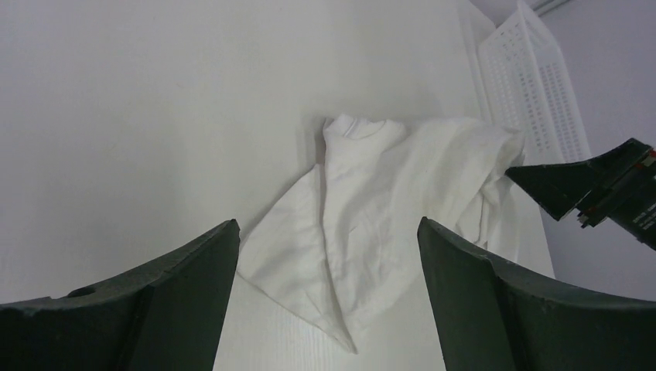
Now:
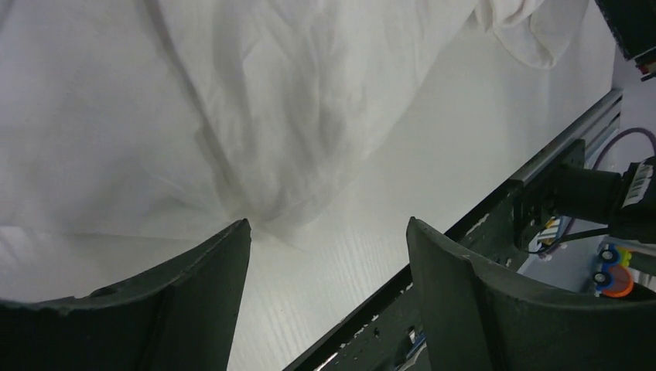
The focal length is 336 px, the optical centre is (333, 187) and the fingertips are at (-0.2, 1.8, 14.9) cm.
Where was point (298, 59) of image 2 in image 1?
[374, 236]
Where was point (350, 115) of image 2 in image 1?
[393, 267]
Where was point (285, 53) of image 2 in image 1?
[367, 233]
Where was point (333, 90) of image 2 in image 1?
[387, 253]
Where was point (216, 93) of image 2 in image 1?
[333, 245]
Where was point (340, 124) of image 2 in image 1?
[389, 270]
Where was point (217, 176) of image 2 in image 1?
[327, 289]
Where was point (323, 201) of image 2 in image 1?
[376, 312]
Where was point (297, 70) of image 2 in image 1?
[373, 241]
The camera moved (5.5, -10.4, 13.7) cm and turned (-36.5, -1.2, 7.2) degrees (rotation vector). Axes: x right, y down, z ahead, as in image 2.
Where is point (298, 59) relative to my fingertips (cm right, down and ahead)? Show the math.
Same point in image 1: (374, 236)
Lens distortion: small
Corrected for the turn = (374, 236) rotated by (36.5, 1.2, -7.2) degrees = (379, 0)
Shift in x = 379 − 298 = 81 px
Pixels from centre = 379 − 333 = 46 px
Depth = (focal length × move right − pixels from centre × move ahead) ÷ shift = (336 × 5.5 − 46 × 13.7) ÷ 81 = (1848 − 630.2) ÷ 81 = 1217.8 ÷ 81 = 15.0 cm
Right of the camera = (x − centre x) × depth ÷ focal length = (298 − 333) × 15.0 ÷ 336 = -1.6 cm
Down from the camera = (y − centre y) × depth ÷ focal length = (59 − 187) × 15.0 ÷ 336 = -5.7 cm
From the fingertips = (right, down, depth) − fingertips = (-1.6, -5.7, 15.0) − (-0.2, 1.8, 14.9) = (-1.4, -7.5, 0.1) cm
If I closed now, would that point be between the fingertips? no
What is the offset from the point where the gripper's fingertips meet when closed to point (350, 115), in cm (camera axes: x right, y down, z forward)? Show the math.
Same point in image 1: (393, 267)
Lens distortion: small
Corrected for the turn = (393, 267) rotated by (36.5, 1.2, -7.2) degrees = (400, 34)
Shift in y = 34 − 115 = -81 px
Pixels from centre = 34 − 187 = -153 px
Depth = (focal length × move down − pixels from centre × move ahead) ÷ shift = (336 × (-10.4) − (-153) × 13.7) ÷ (-81) = (-3494.4 − (-2096.1)) ÷ (-81) = -1398.3 ÷ (-81) = 17.3 cm
Right of the camera = (x − centre x) × depth ÷ focal length = (350 − 333) × 17.3 ÷ 336 = 0.9 cm
Down from the camera = (y − centre y) × depth ÷ focal length = (115 − 187) × 17.3 ÷ 336 = -3.7 cm
From the fingertips = (right, down, depth) − fingertips = (0.9, -3.7, 17.3) − (-0.2, 1.8, 14.9) = (1.1, -5.5, 2.4) cm
If I closed now, would that point be between the fingertips? no
